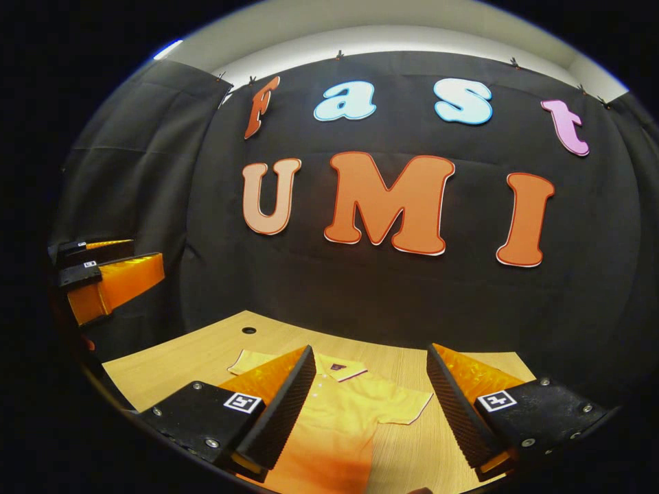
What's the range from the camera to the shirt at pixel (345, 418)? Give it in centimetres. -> 31.0 centimetres from the camera.
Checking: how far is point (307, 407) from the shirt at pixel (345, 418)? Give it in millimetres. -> Somewhere around 84 millimetres.
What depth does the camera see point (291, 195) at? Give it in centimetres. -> 70.7 centimetres from the camera.
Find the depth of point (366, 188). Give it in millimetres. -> It's 597 millimetres away.
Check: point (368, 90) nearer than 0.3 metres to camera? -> no
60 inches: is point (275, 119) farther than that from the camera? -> no
